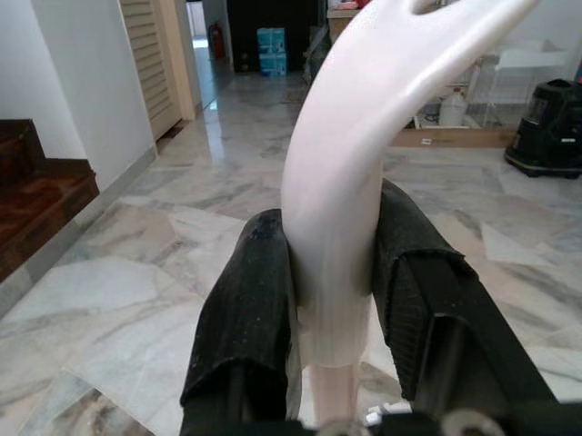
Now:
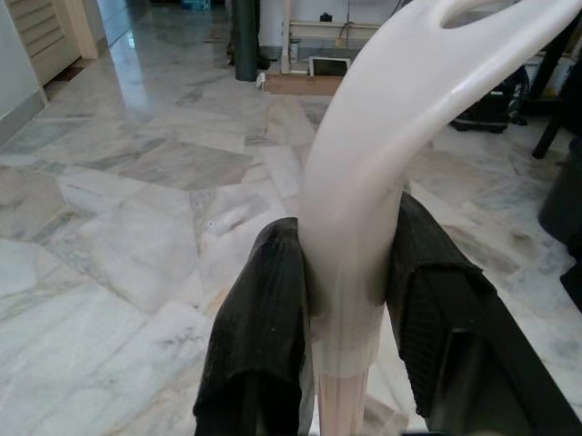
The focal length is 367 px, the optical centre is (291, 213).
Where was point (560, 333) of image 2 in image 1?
out of view
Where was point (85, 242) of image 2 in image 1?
[193, 266]
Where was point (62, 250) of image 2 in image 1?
[174, 271]
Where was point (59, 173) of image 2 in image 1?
[169, 210]
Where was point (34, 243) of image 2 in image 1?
[153, 265]
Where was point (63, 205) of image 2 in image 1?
[173, 236]
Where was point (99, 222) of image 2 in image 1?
[203, 250]
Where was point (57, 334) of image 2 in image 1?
[174, 337]
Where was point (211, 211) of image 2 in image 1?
hidden
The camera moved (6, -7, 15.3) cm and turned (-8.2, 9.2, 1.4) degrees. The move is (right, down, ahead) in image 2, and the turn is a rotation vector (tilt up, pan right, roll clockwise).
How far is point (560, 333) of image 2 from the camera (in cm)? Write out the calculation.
Match in image 1: out of view, so can't triangulate
Depth: about 88.2 cm
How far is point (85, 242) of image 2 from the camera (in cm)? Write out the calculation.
Match in image 1: (193, 266)
Lens distortion: small
With the camera's turn undone = (193, 266) rotated by (8.2, -9.2, -1.4) degrees = (129, 218)
Shift in x = 129 - 85 = 44 px
Pixels from centre = 129 - 291 = -162 px
Depth = (focal length * move right - pixels from centre * move ahead) / shift = (367 * 6 - (-162) * 15.3) / 44 = (2202 - (-2478.6)) / 44 = 4680.6 / 44 = 106.4 cm
